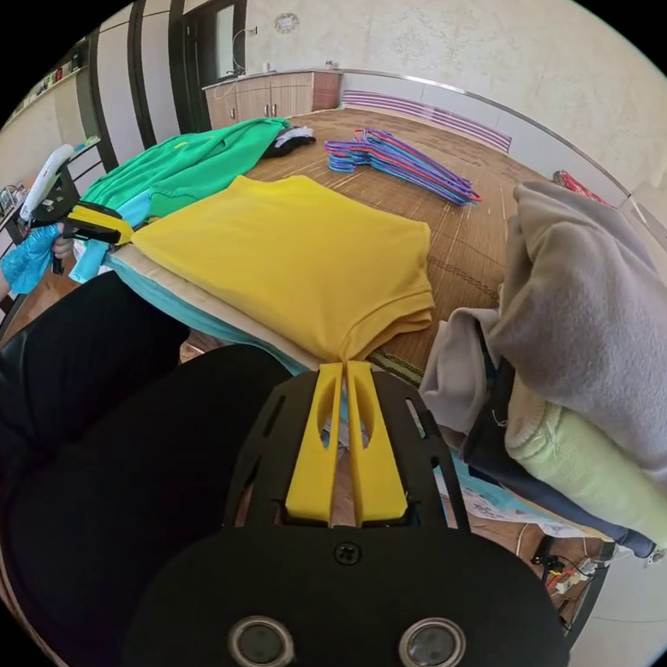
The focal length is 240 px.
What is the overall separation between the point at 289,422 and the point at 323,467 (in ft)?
0.072

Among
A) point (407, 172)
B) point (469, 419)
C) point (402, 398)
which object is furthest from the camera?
point (407, 172)

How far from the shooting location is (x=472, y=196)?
1.222ft

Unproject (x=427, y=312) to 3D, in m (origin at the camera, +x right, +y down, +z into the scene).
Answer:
(0.092, -0.022, 0.226)

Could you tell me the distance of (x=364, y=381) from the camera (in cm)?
10.2

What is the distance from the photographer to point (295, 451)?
0.070m

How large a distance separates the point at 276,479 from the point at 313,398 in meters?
0.037

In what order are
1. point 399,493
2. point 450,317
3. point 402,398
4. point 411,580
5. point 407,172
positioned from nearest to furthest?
point 411,580 → point 399,493 → point 402,398 → point 450,317 → point 407,172

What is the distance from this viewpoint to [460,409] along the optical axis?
166 millimetres

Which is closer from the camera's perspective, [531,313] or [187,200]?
[531,313]

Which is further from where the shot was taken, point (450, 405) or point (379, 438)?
point (450, 405)

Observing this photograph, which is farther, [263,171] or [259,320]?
[263,171]

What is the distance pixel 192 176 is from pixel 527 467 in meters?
0.589

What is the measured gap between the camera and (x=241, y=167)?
17.13 inches

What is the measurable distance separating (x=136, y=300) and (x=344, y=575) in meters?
0.397

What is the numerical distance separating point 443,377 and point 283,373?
13.2 cm

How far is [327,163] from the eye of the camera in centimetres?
49.3

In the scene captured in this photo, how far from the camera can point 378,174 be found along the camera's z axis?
1.557 feet

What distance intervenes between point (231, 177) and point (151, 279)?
11.43 inches

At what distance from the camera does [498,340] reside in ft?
0.198

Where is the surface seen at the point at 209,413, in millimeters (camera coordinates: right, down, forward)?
(-97, 59, 166)

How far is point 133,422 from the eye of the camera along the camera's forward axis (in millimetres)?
148

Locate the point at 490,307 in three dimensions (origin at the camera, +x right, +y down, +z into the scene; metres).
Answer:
(0.195, -0.038, 0.264)
